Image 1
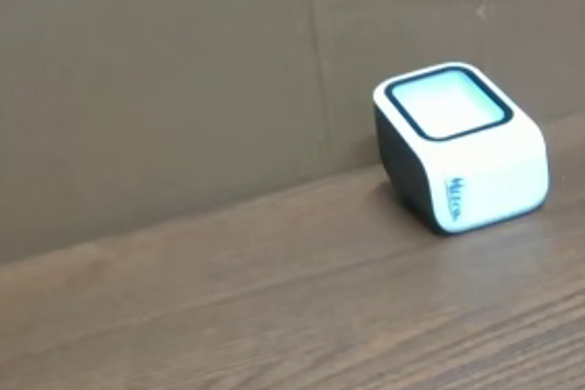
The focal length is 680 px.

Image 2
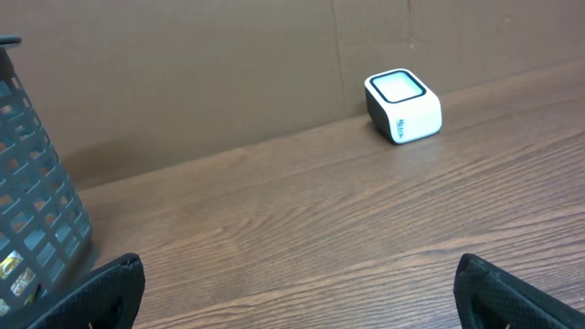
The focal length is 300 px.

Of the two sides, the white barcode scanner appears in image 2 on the right.
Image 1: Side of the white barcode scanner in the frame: right.
